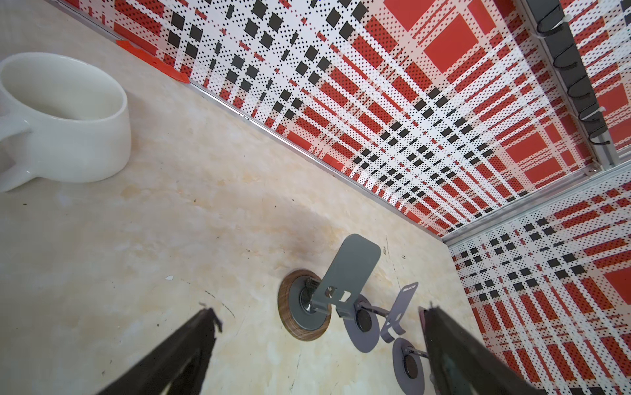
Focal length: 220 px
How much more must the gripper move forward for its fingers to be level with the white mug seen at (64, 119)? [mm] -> Close to 130 mm.
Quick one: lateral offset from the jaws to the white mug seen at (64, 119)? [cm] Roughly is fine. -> That's 21 cm to the left.
